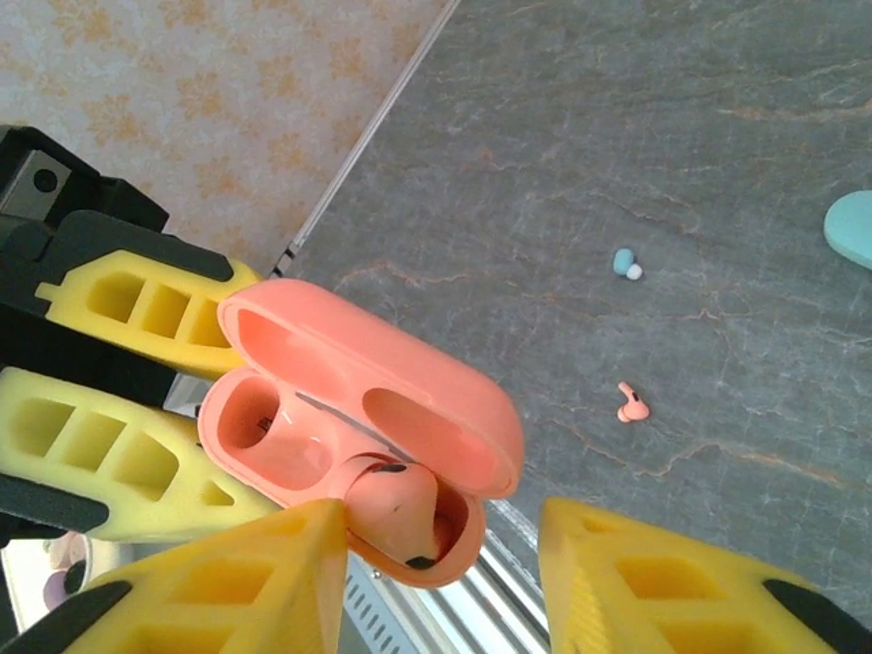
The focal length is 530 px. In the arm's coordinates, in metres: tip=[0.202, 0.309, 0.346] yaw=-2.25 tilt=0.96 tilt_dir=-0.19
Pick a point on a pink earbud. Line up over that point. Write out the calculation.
Pink earbud: pixel (391, 497)
Going straight down, the gripper lands at: (443, 522)
Error right in the picture ≈ -0.003 m
Error up in the picture ≈ 0.004 m
Picture right, in the arm's axes = (cos(yaw), sin(yaw)) = (cos(-2.25), sin(-2.25)) = (-0.628, -0.778)
Picture up, in the arm's axes = (-sin(yaw), cos(yaw)) = (0.778, -0.628)
Move = error right · picture right + error up · picture up = -0.003 · (-0.628, -0.778) + 0.004 · (0.778, -0.628) = (0.005, 0.000) m
Goal = tip + move = (0.202, 0.309) + (0.005, 0.000) = (0.207, 0.309) m
Length of the move = √(0.005² + 0.000²) = 0.005 m
Lined up before the move (within 0.02 m)? 0.005 < 0.02, so yes
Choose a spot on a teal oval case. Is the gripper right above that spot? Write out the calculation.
Teal oval case: pixel (849, 217)
Going straight down, the gripper lands at: (443, 522)
Error right in the picture ≈ 0.109 m
Error up in the picture ≈ 0.179 m
Picture right, in the arm's axes = (cos(yaw), sin(yaw)) = (cos(-2.25), sin(-2.25)) = (-0.628, -0.778)
Picture up, in the arm's axes = (-sin(yaw), cos(yaw)) = (0.778, -0.628)
Move = error right · picture right + error up · picture up = 0.109 · (-0.628, -0.778) + 0.179 · (0.778, -0.628) = (0.071, -0.197) m
Goal = tip + move = (0.202, 0.309) + (0.071, -0.197) = (0.273, 0.112) m
Length of the move = √(0.071² + (-0.197)²) = 0.209 m
Lined up (within 0.02 m)? 0.209 ≥ 0.02, so no
